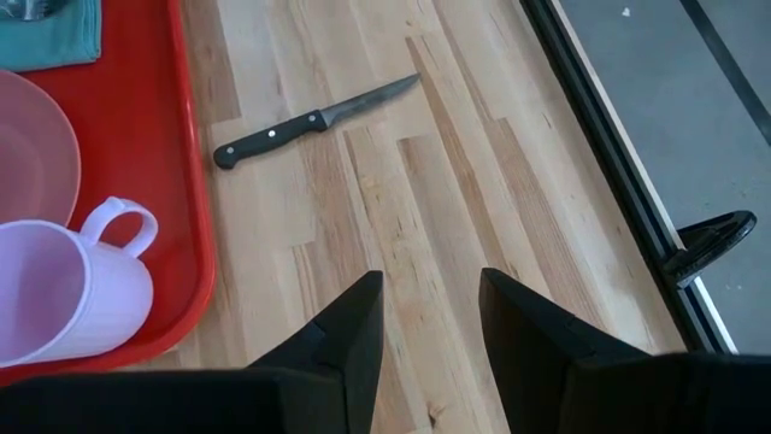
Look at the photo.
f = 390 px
> Approach-axis distance from fingertips to the mug at (98, 293), please.
0.11 m.
> What is the remaining forward travel for the fingers to reach the knife at (258, 144)?
0.26 m.
> Is the mug at (98, 293) left or right of the robot hand?
Left.
